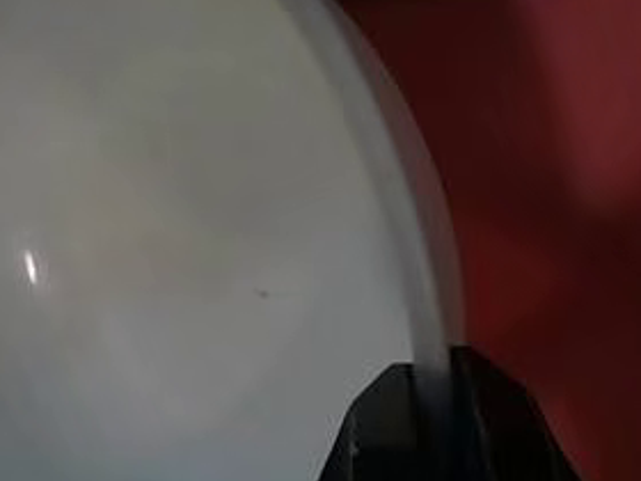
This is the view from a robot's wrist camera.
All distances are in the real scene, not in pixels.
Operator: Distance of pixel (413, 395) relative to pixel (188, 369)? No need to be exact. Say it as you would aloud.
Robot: Eighty-nine millimetres.
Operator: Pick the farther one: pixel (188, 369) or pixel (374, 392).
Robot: Pixel (188, 369).
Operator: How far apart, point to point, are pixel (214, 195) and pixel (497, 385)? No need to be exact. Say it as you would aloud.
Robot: Eighty-three millimetres.
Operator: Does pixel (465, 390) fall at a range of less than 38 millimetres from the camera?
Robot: No.
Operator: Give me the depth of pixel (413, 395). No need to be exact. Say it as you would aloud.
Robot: Ninety-four millimetres.
